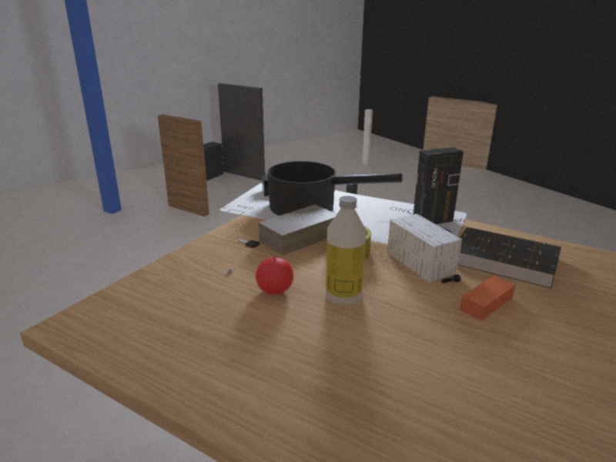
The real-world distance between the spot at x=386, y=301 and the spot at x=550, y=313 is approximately 279 millimeters.
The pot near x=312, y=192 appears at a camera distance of 1173 millimeters.
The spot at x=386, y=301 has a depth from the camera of 886 millimeters.
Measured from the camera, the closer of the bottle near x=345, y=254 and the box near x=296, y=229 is the bottle.
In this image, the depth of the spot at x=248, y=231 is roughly 1142 millimeters.
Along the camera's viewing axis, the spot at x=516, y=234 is 1138 millimeters out.
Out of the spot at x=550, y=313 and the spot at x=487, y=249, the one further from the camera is the spot at x=487, y=249.
